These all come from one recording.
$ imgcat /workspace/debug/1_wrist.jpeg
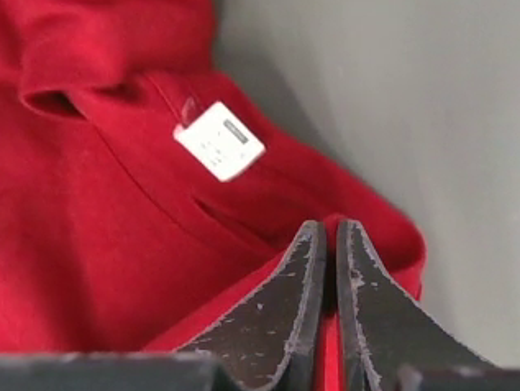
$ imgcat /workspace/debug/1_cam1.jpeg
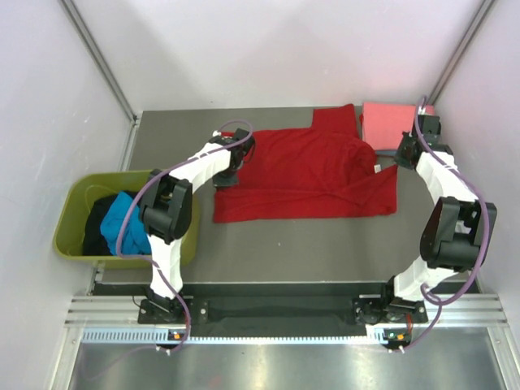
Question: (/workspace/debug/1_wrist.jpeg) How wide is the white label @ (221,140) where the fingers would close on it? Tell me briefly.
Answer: The estimated width of the white label @ (221,140) is 2.5 centimetres.

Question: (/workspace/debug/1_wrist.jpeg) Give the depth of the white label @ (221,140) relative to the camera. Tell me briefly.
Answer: The white label @ (221,140) appears at a camera distance of 22.2 centimetres.

